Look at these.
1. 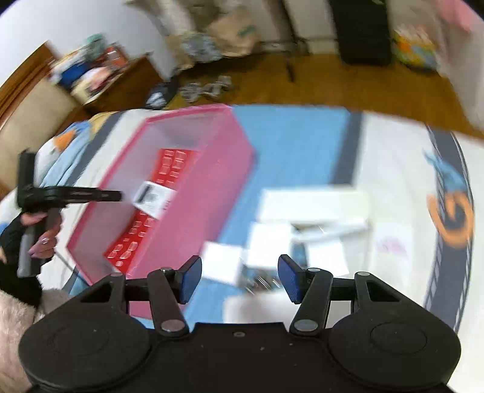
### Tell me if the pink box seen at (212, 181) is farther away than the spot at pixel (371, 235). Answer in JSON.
{"answer": true}

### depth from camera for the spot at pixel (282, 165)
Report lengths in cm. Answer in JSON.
{"answer_cm": 33.0}

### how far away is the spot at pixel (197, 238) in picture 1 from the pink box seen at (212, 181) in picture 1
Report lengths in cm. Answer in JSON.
{"answer_cm": 7.2}

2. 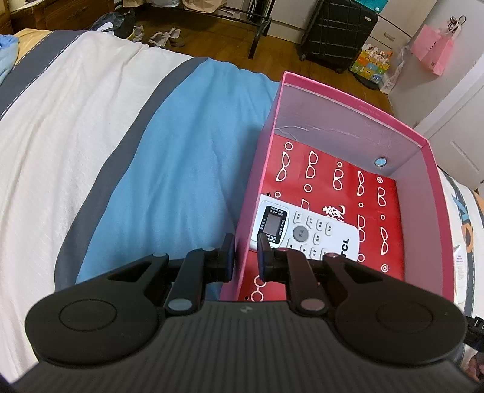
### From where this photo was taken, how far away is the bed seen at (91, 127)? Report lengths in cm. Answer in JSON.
{"answer_cm": 23.8}

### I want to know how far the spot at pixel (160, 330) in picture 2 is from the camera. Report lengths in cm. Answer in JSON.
{"answer_cm": 4.7}

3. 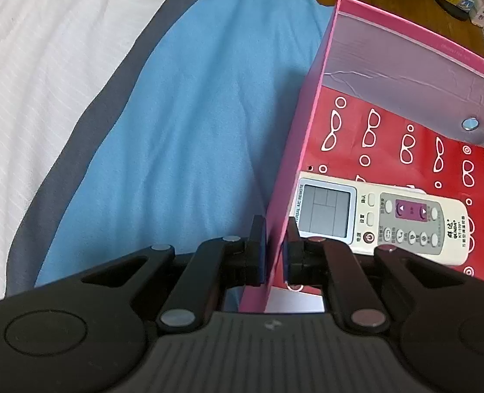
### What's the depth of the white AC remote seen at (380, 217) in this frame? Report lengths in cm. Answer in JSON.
{"answer_cm": 20.7}

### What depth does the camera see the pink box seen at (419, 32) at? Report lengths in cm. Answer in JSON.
{"answer_cm": 19.3}

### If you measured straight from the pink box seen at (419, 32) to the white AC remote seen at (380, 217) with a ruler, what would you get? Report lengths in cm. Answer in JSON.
{"answer_cm": 14.1}

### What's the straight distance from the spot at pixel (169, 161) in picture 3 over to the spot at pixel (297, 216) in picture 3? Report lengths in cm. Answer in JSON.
{"answer_cm": 10.3}

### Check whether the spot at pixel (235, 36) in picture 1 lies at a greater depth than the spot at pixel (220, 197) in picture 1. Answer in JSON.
{"answer": true}

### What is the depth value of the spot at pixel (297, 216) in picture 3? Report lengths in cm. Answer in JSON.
{"answer_cm": 20.5}

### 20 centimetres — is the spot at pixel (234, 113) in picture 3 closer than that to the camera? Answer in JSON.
{"answer": false}

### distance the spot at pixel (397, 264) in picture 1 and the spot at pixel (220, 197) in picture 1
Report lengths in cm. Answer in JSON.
{"answer_cm": 22.9}

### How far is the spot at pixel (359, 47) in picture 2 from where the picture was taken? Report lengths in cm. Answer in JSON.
{"answer_cm": 107.6}

